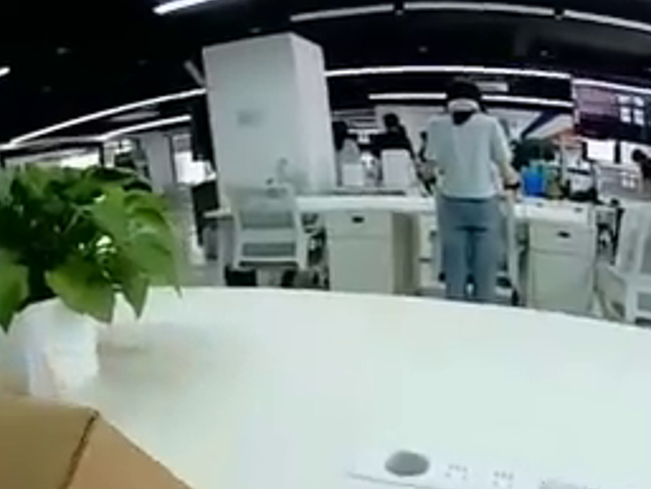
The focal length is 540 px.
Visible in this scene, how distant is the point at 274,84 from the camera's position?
5.47 m

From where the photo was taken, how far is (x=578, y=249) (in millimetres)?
2835

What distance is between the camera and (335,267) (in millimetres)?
3283

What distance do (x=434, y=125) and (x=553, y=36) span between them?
382.4 centimetres

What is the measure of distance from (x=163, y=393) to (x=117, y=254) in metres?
0.18

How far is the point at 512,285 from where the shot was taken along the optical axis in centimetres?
300.1

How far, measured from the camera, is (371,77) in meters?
6.49

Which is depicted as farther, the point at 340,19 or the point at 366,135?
the point at 366,135

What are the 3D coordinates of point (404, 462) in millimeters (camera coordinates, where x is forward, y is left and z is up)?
(436, -74, -183)

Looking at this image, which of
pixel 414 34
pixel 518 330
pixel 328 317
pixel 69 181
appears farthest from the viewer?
pixel 414 34

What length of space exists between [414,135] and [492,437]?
629.4 centimetres

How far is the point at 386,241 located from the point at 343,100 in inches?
148.93

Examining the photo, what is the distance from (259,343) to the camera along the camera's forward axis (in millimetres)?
763

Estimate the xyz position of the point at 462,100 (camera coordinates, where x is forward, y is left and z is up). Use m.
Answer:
(2.686, -0.727, 0.783)

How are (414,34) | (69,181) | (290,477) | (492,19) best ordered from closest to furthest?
1. (290,477)
2. (69,181)
3. (492,19)
4. (414,34)

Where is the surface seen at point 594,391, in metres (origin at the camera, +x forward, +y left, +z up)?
(0.590, -0.339, -0.147)

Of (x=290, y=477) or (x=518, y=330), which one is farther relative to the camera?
(x=518, y=330)

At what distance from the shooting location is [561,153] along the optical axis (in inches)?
216.73

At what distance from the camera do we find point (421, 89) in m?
6.40

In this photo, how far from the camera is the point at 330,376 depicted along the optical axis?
24.80 inches

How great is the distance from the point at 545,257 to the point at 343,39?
13.286 feet

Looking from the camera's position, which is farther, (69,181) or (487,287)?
(487,287)

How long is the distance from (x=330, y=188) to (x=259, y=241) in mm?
2395
